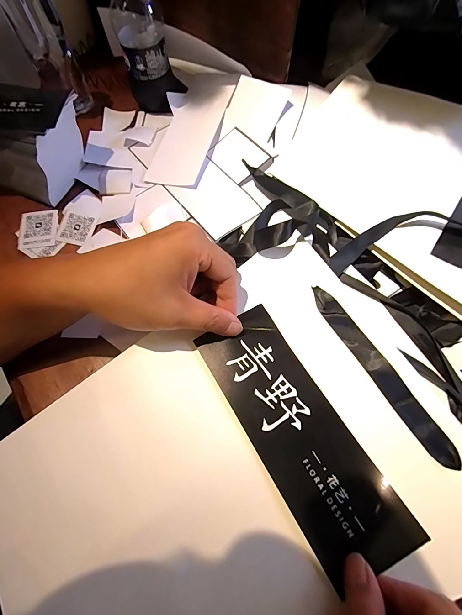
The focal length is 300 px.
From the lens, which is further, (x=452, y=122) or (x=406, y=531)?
(x=452, y=122)

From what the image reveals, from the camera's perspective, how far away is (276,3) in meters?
0.36

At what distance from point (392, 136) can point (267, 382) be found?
344 millimetres

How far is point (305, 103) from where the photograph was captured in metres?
0.39

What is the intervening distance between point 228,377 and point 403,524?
0.15 metres

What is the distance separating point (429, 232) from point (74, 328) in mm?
388

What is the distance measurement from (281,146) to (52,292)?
12.45 inches

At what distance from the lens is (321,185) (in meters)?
0.36

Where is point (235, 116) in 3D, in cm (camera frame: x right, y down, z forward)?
(0.5, -25.9, 39.7)

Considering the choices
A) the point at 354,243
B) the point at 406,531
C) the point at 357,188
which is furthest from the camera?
the point at 357,188

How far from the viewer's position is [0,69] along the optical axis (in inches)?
15.32

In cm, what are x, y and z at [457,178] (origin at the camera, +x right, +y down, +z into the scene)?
(25.7, -14.8, 34.7)

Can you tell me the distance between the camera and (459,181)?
346 millimetres

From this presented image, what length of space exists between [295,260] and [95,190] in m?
0.28

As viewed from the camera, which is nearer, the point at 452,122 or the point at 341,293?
the point at 341,293

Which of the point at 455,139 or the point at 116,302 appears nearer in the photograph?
the point at 116,302

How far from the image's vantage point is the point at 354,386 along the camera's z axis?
25.4cm

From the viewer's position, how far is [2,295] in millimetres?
230

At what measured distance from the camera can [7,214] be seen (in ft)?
1.22

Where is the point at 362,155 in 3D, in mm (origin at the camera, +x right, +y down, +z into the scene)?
(160, -186, 367)

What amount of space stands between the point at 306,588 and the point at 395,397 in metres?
0.15

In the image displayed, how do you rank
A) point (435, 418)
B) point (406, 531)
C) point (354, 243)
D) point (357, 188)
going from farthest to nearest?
point (357, 188)
point (354, 243)
point (435, 418)
point (406, 531)

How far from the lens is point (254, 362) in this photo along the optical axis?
0.26 metres
